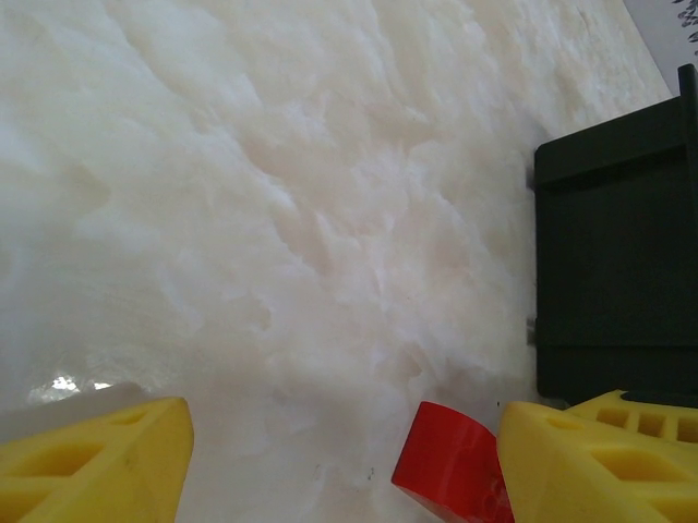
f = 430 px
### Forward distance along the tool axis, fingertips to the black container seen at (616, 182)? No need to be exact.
~0.14 meters

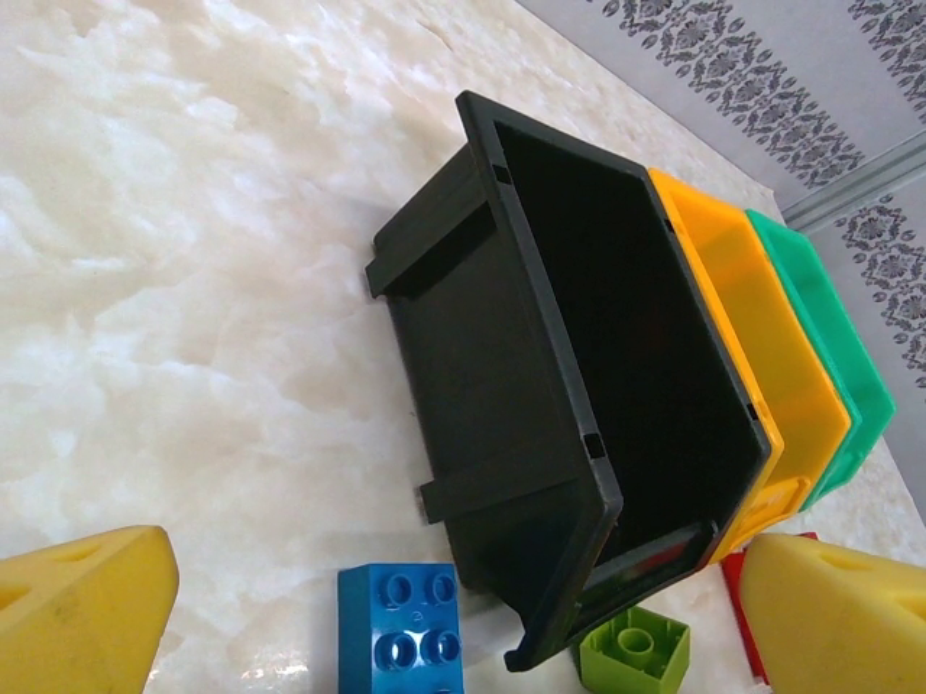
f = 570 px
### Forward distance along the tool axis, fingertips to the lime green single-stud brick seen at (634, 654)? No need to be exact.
~0.07 meters

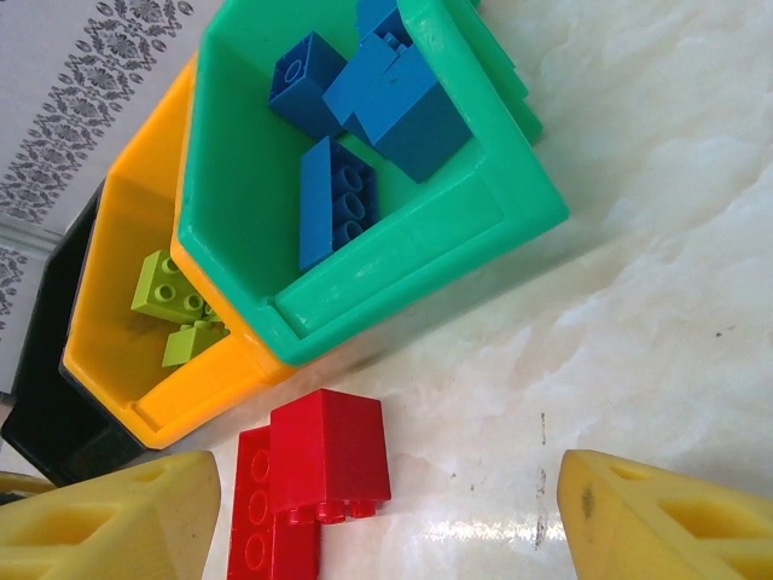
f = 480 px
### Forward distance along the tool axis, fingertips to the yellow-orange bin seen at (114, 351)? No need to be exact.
~0.15 meters

